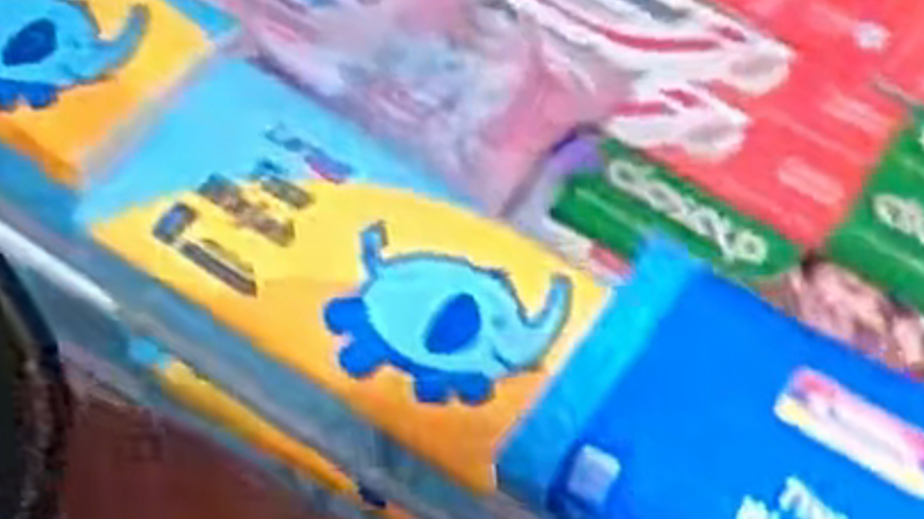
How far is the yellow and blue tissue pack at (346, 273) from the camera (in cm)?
59.4
